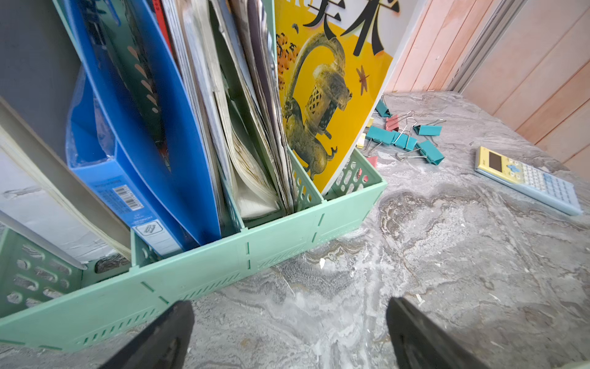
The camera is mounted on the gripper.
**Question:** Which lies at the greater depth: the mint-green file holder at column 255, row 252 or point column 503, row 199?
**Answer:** point column 503, row 199

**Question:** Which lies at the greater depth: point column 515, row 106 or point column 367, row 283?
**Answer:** point column 515, row 106

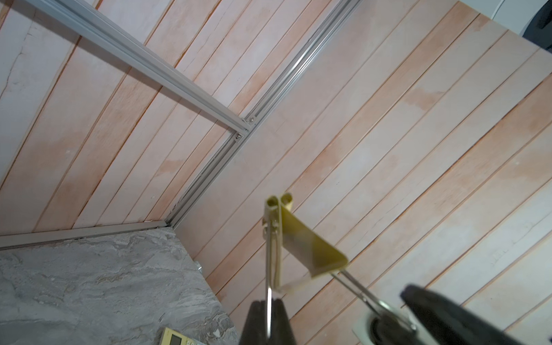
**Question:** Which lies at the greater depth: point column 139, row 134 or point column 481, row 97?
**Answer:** point column 481, row 97

